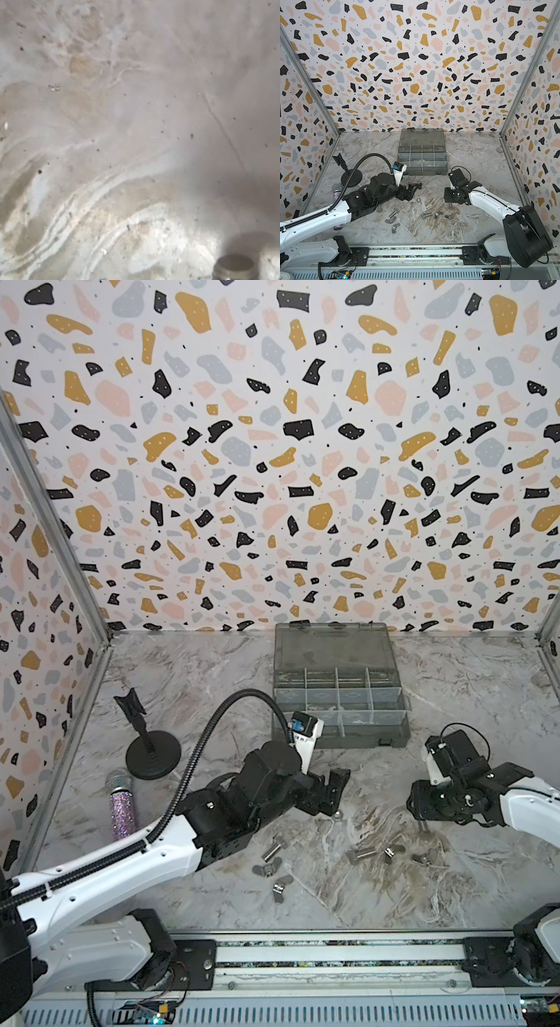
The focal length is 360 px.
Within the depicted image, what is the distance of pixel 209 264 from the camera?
0.442 ft

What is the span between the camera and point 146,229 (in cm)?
14.1

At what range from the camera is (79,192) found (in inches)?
5.88

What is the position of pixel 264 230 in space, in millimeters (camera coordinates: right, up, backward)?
(44, -29, -124)

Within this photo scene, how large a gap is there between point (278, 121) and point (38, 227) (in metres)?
0.106

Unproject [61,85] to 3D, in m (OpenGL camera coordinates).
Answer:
(-0.029, 0.021, -0.143)

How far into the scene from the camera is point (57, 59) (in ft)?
0.463

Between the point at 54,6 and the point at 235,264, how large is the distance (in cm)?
11.0

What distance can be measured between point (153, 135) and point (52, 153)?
44mm

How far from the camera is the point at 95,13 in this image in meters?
0.131

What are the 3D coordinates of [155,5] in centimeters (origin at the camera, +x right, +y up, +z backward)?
(0.6, 4.4, -12.2)

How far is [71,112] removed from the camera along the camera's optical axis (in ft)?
0.470

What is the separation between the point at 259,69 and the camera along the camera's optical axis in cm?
11.3

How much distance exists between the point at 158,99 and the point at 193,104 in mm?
13

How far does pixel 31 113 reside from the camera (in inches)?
5.92

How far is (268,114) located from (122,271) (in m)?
0.082

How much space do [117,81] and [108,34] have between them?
0.65 inches

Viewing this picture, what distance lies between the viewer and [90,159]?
14.4 cm
